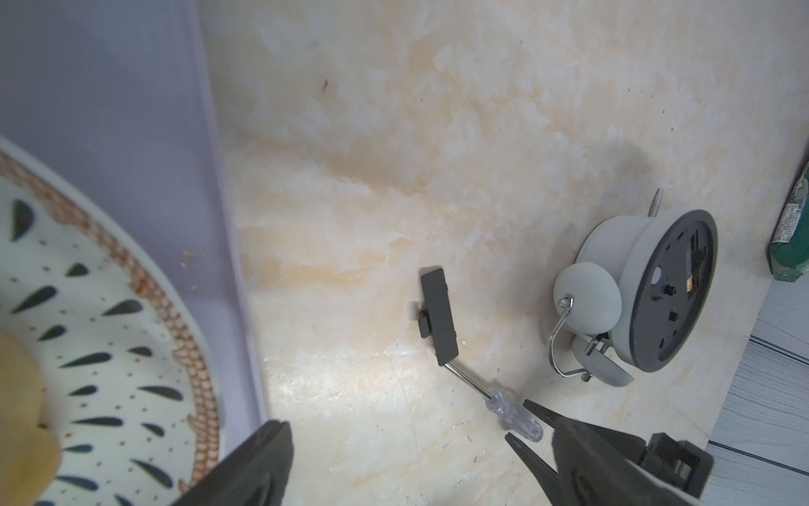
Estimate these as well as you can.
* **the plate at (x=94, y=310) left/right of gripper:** left
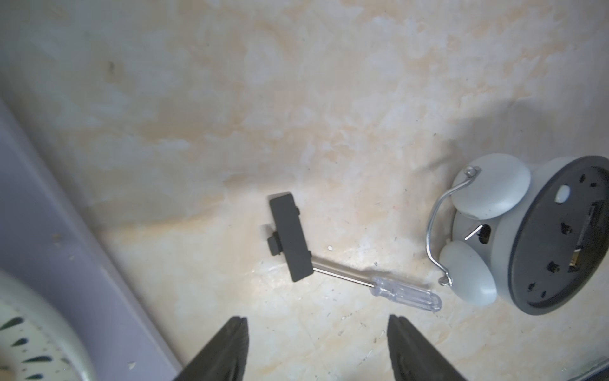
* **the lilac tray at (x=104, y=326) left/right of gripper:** left
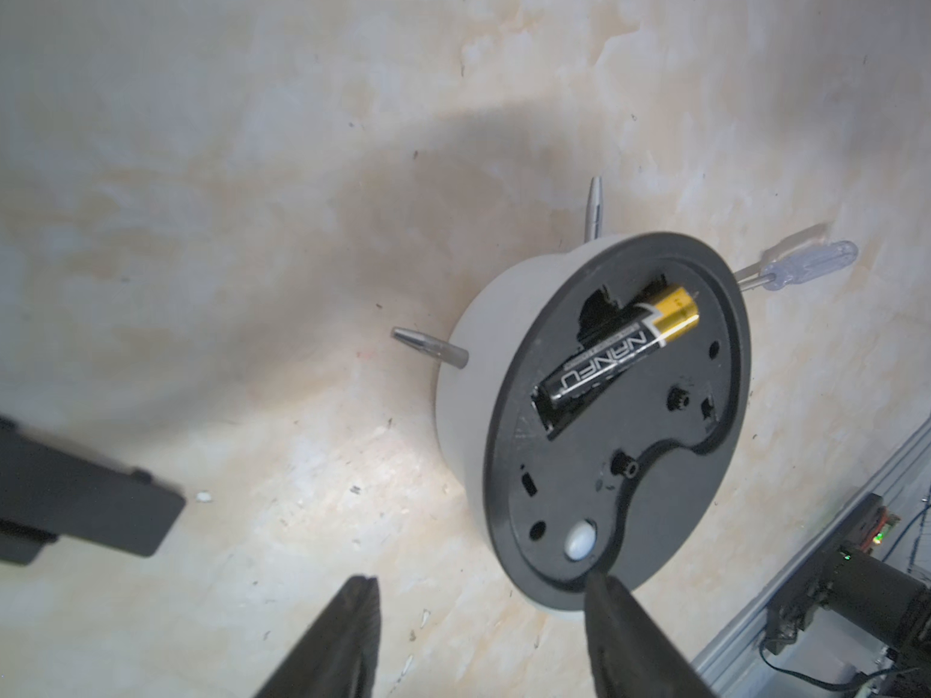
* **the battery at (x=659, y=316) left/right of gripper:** right
